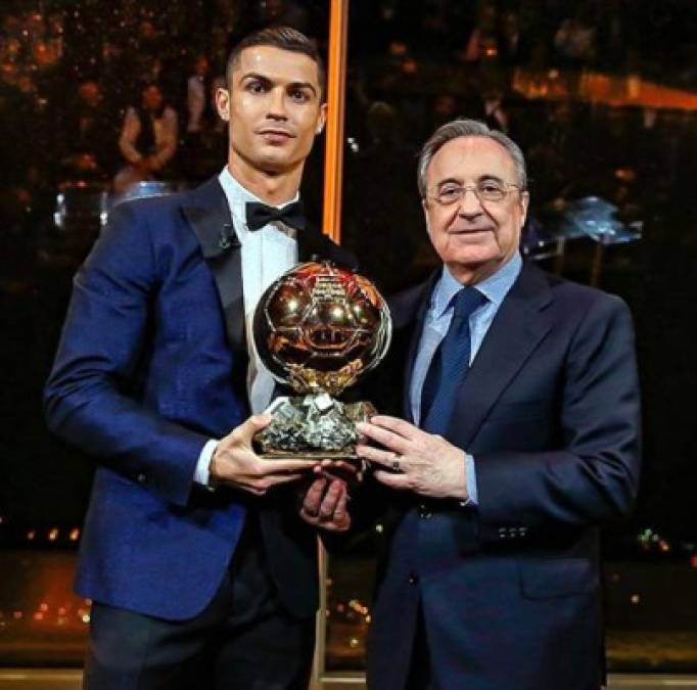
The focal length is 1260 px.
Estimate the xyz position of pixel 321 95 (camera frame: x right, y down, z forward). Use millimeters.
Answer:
(-41, -381, 1930)

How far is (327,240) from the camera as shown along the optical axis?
1960 mm

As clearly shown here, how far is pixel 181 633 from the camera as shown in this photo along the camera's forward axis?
177 centimetres

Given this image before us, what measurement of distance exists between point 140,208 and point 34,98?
1.49 meters

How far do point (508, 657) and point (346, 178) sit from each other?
1.77 metres

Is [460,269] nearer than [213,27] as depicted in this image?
Yes

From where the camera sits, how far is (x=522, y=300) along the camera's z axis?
1.78 metres

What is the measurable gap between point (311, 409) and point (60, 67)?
1.81m

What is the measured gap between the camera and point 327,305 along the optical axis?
1.68 m

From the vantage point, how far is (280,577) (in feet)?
5.92

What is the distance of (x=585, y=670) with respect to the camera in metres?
1.74

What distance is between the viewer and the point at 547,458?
66.7 inches

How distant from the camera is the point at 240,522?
1.78 meters

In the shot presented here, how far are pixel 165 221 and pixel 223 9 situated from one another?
1.52 metres

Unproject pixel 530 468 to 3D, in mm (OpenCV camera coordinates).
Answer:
(243, 165, 1680)

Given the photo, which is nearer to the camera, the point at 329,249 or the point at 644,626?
the point at 329,249

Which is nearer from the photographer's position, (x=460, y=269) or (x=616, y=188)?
(x=460, y=269)

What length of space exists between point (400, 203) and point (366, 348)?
1.59 metres

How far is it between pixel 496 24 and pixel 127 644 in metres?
2.06

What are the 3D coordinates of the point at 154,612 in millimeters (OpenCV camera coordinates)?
(-269, 371, 1750)

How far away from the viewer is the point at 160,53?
3178mm
